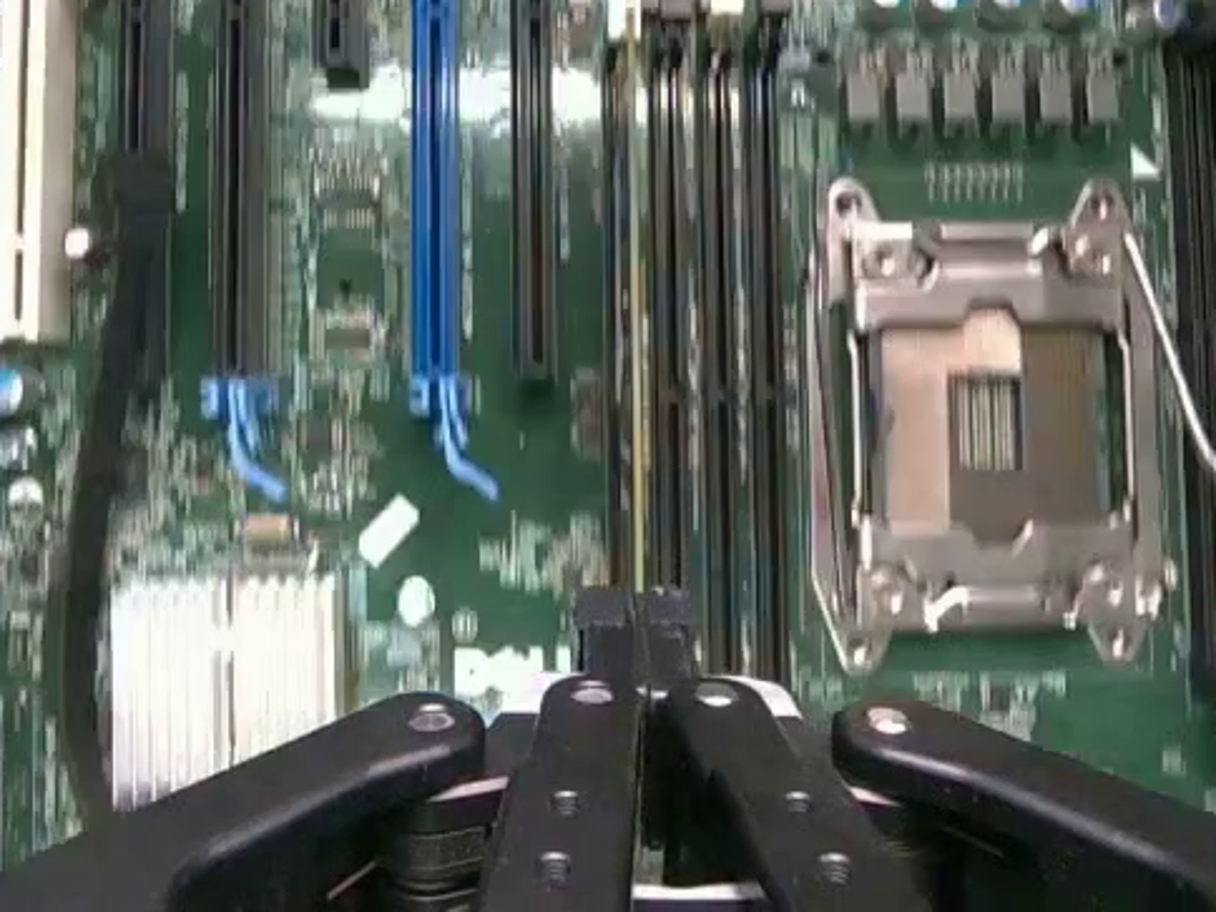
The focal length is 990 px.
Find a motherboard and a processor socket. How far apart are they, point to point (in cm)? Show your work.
Motherboard: at (684, 169), depth ≈ 21.1 cm
Processor socket: at (981, 352), depth ≈ 21.0 cm
Offset in the image plane ≈ 7.4 cm
Depth offset = 21.1 - 21.0 = 0.1 cm
Total distance = sqrt(offset in the image plane^2 + depth offset^2) = sqrt(7.4^2 + 0.1^2) = 7.4 cm
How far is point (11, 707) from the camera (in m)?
0.202
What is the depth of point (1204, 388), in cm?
21.1
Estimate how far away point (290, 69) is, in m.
0.212
